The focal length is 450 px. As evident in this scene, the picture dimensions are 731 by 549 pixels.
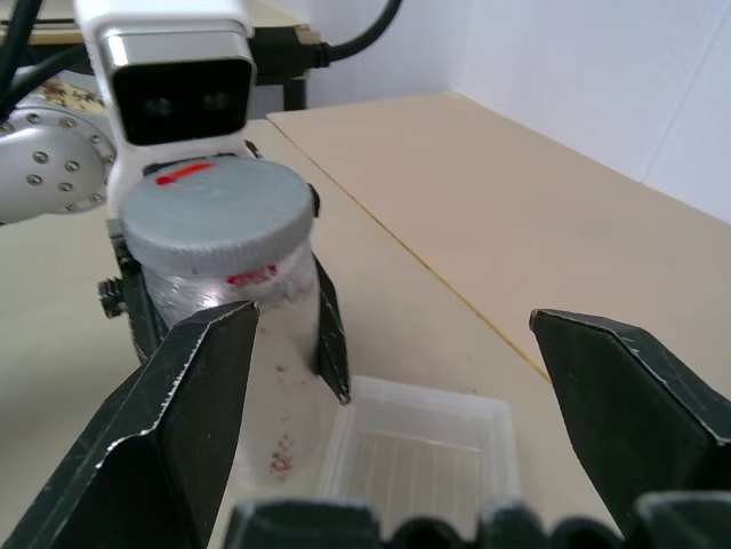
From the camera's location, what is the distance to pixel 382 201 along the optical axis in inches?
21.26

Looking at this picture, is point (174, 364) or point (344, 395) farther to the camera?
point (344, 395)

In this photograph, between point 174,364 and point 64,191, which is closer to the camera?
point 174,364

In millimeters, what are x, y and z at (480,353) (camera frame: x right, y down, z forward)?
(99, 65, 368)

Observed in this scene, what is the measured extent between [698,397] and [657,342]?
0.01 meters

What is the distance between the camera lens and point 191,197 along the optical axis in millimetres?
122

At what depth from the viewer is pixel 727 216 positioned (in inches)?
21.86

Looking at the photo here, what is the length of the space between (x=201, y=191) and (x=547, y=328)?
0.311ft

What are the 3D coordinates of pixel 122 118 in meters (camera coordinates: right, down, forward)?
(-0.074, -0.049, 0.139)

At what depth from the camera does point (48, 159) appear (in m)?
0.20

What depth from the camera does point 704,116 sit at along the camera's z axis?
553 mm

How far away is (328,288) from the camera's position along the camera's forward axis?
0.17 meters

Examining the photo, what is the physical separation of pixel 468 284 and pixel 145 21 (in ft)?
1.20

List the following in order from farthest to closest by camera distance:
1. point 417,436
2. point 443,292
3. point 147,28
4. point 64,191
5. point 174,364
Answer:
point 443,292
point 417,436
point 64,191
point 147,28
point 174,364

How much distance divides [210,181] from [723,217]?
0.66 meters

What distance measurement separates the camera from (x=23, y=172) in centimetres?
19.8

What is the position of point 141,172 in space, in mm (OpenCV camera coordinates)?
(-81, -38, 166)

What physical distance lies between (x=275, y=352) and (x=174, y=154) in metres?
0.08

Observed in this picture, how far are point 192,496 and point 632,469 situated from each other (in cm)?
6.7

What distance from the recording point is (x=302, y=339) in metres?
0.14

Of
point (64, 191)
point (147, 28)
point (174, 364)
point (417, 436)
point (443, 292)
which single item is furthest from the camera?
point (443, 292)

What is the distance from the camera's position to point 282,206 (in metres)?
0.12

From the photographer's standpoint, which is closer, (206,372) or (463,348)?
(206,372)
